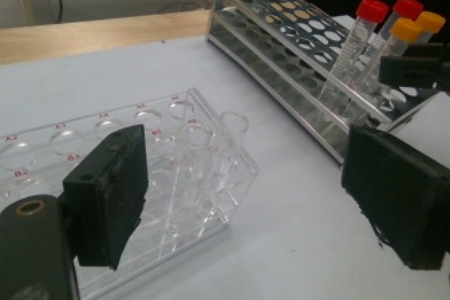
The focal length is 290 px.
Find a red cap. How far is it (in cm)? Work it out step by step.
Pixel: (372, 11)
Opposite edges: (360, 4), (385, 16)
Size in pixels = sqrt((385 - 360)^2 + (16 - 4)^2) = 28 px
Physical size ≈ 2.1 cm
Depth = focal length * physical size / size in pixels = 290 * 2.1 / 28 = 21.8 cm
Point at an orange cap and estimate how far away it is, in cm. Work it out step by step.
Pixel: (406, 28)
Opposite edges: (395, 24), (418, 35)
Size in pixels = sqrt((418 - 395)^2 + (35 - 24)^2) = 25 px
Physical size ≈ 1.9 cm
Depth = focal length * physical size / size in pixels = 290 * 1.9 / 25 = 22.0 cm
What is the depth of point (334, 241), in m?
0.232
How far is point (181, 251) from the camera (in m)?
0.202
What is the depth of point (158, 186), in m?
0.154
